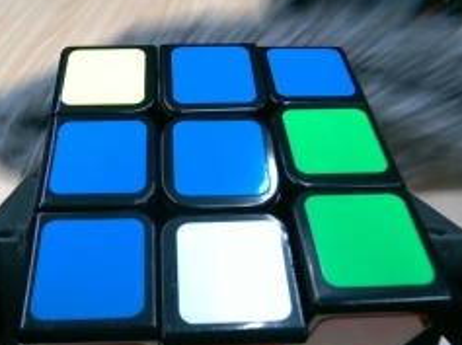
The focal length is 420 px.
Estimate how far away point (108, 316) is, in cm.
6.4
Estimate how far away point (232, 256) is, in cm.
6.9
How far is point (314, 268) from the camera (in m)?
0.07
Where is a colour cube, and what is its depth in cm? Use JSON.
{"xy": [234, 277], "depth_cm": 6.8}
